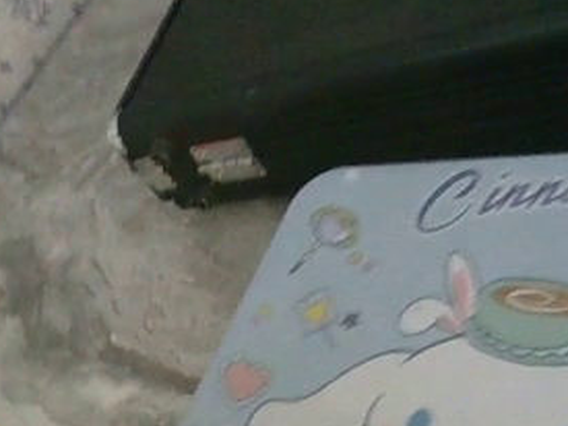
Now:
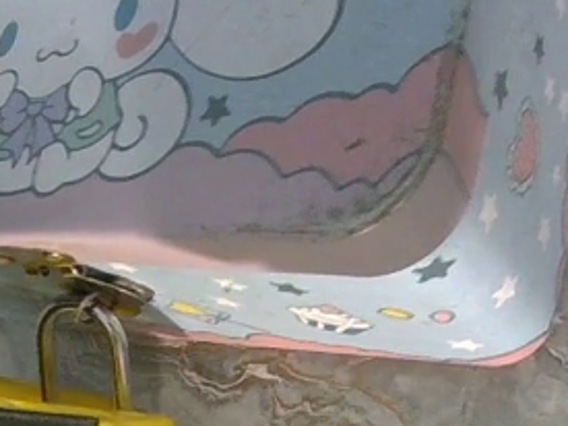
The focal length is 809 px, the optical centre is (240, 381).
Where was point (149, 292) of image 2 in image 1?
out of view
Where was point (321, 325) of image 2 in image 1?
out of view
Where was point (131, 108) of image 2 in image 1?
out of view
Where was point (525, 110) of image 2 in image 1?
out of view
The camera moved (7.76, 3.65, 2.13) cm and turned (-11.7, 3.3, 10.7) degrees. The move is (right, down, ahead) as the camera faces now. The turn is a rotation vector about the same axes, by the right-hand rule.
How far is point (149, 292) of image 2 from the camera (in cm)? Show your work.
Match in image 1: out of view, so can't triangulate
Depth: about 17.2 cm
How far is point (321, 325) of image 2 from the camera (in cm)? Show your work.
Match in image 1: out of view, so can't triangulate
Depth: about 16.9 cm
